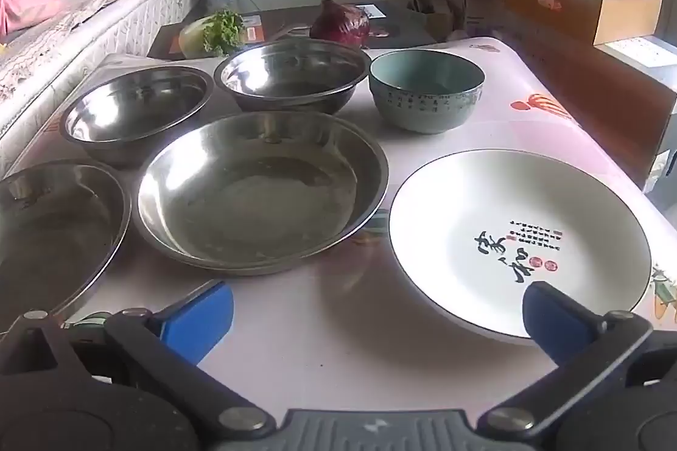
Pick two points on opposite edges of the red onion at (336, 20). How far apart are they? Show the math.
Real span ~ 8.6 cm
Edge pixels: (317, 17), (369, 27)
Span in the image = sqrt((369 - 317)**2 + (27 - 17)**2) = 53 px
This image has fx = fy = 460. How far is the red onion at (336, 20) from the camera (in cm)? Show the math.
Depth = focal length * real span / span in the image = 460 * 8.6 / 53 = 74.6 cm
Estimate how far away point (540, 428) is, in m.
0.054
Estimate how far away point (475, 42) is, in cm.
69.4
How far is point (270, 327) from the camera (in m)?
0.264
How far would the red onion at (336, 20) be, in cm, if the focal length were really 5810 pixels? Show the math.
Depth = focal length * real span / span in the image = 5810 * 8.6 / 53 = 942.8 cm
